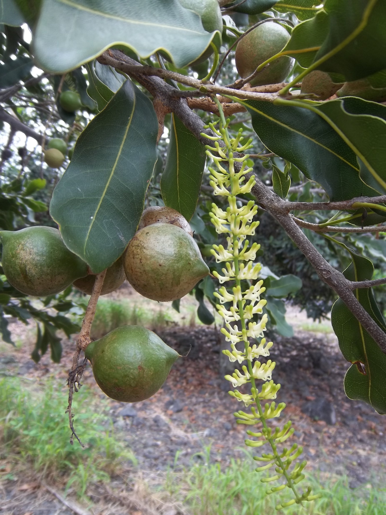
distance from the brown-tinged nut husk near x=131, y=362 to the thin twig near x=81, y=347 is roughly 0.024 metres
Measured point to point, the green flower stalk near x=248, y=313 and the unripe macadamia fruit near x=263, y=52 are 0.135 metres apart.
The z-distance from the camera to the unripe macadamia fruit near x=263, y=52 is 0.242 metres.
